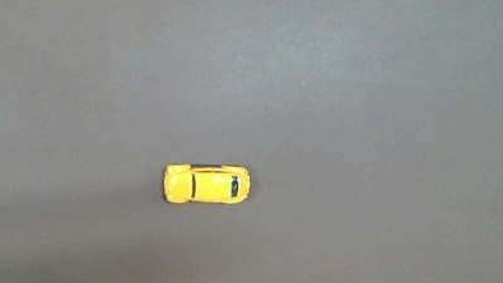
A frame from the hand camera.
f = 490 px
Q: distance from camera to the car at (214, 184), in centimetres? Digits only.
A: 60.0
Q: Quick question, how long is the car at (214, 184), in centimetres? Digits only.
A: 10.7
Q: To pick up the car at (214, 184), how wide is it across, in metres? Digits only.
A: 0.045
